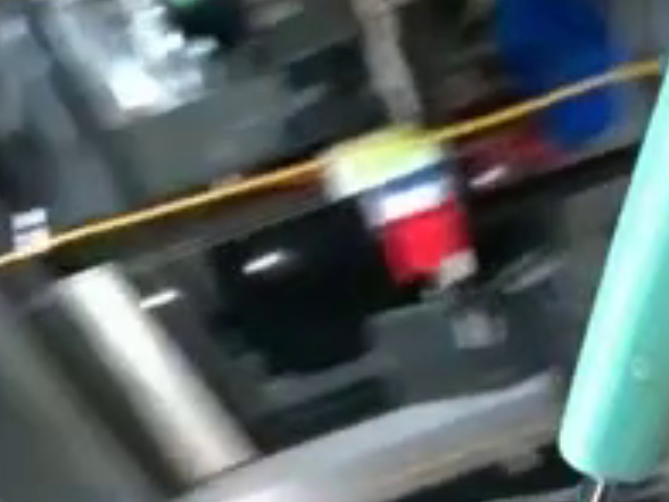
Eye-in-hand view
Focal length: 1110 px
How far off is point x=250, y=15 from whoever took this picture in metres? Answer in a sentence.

The depth of point x=250, y=15 is 3.76 m.

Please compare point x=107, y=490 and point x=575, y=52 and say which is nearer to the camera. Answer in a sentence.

Looking at point x=107, y=490 and point x=575, y=52, the camera sits closer to point x=575, y=52.

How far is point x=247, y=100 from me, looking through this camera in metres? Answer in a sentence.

Judging by eye, point x=247, y=100 is 3.93 m from the camera.

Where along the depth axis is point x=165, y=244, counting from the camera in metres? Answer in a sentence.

Measured from the camera, point x=165, y=244 is 4.20 m away.

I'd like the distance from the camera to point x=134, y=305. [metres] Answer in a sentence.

In this image, the depth of point x=134, y=305 is roughly 4.33 m.

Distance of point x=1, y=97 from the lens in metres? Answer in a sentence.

The scene depth at point x=1, y=97 is 3.88 m.

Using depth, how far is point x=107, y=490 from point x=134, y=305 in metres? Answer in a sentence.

From point x=107, y=490 to point x=134, y=305 it is 0.90 m.

